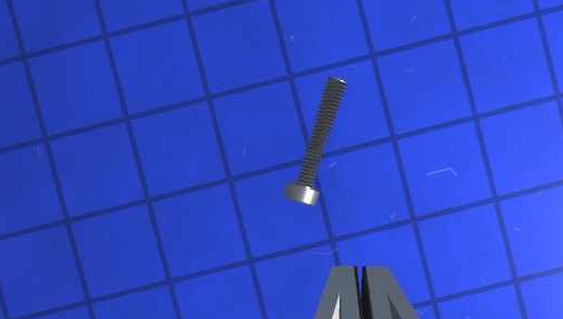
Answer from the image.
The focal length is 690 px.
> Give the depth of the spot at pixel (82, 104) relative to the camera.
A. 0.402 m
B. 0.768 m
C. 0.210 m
A.
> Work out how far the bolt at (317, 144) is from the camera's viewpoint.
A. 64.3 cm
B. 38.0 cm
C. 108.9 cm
B.
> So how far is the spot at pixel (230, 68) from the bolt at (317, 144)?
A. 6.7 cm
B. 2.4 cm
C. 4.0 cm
A.
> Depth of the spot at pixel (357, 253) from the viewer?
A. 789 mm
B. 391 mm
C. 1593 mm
B.
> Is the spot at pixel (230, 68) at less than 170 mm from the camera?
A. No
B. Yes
A.
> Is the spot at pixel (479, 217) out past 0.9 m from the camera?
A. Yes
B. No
B.
